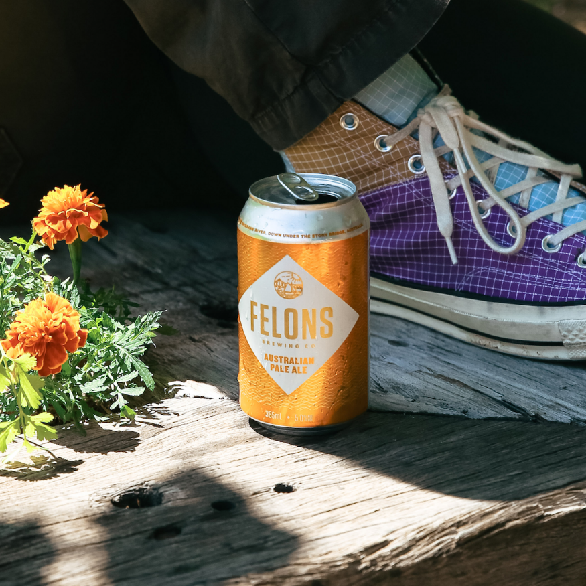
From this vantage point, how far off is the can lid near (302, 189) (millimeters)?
645 millimetres

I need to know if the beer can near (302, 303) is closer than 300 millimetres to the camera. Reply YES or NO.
NO

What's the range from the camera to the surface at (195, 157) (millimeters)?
957 millimetres

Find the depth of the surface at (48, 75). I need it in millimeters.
882 millimetres

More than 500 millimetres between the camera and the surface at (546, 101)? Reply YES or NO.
YES

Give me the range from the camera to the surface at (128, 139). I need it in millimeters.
955 millimetres

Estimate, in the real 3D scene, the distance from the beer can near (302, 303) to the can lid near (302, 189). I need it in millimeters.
56 millimetres

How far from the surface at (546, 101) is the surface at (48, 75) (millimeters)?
338 millimetres

